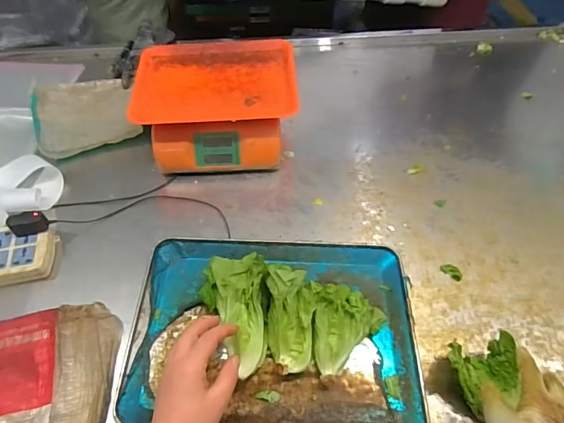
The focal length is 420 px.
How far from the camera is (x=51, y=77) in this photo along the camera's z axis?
39.58 inches

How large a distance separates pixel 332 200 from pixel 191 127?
0.921ft

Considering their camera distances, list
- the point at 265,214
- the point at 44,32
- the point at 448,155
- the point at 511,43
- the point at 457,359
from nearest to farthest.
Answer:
the point at 457,359, the point at 265,214, the point at 448,155, the point at 511,43, the point at 44,32

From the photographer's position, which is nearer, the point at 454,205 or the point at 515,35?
the point at 454,205

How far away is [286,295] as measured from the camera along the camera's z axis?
0.456 m

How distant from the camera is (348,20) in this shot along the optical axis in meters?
1.891

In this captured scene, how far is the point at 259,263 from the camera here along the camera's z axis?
18.58 inches

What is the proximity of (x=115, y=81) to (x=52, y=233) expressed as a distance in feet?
1.386

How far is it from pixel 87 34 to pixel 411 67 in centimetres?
109.7

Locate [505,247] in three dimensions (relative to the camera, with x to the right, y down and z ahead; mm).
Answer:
(358, 59, 690)

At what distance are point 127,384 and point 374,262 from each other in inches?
13.03

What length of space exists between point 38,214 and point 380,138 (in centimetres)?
64.3

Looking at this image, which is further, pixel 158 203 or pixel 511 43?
pixel 511 43

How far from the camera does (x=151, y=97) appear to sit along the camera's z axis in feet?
2.385

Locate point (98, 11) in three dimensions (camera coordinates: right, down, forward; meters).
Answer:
(-0.710, -0.770, 1.572)

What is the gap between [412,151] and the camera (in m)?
0.817

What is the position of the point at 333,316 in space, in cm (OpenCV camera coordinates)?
(5.7, 11.7, 46.4)

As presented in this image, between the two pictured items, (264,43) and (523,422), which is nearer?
(523,422)

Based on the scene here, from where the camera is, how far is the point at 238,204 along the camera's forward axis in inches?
28.95

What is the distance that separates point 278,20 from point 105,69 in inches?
34.05

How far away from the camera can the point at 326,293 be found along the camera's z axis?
474mm

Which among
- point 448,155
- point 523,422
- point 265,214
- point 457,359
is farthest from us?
point 448,155

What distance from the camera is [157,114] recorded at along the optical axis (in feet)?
2.290
